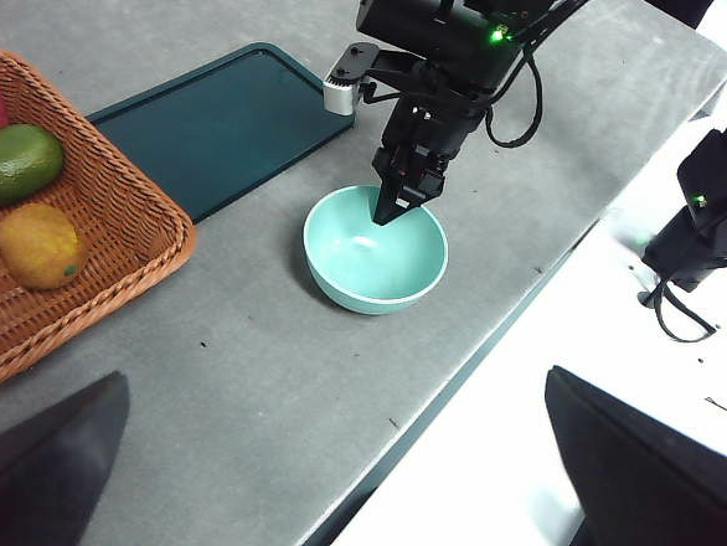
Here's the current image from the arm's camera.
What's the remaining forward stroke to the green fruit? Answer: 13.0 in
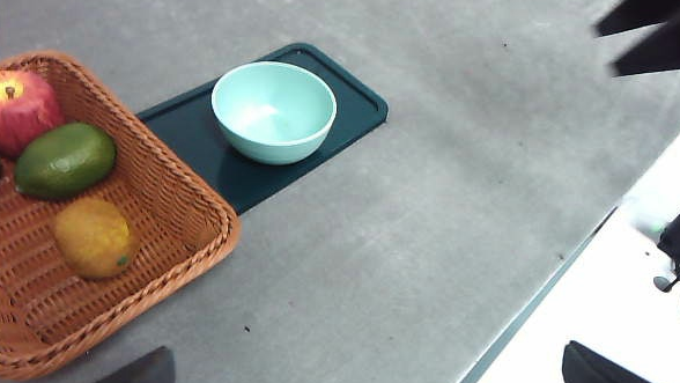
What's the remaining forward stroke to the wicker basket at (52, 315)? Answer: 10.0 in
